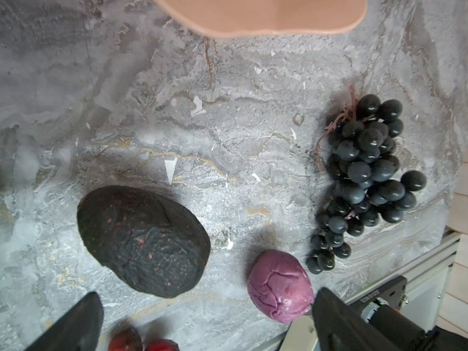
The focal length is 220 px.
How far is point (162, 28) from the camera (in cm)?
14.8
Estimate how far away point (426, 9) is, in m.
0.259
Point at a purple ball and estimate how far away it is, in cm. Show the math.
Location: (281, 291)
Opposite edges: (254, 304), (304, 269)
Size in the image = sqrt((304 - 254)**2 + (304 - 269)**2) = 61 px
Physical size ~ 5.4 cm
Depth = focal length * physical size / size in the image = 220 * 5.4 / 61 = 19.5 cm
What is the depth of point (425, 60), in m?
0.282
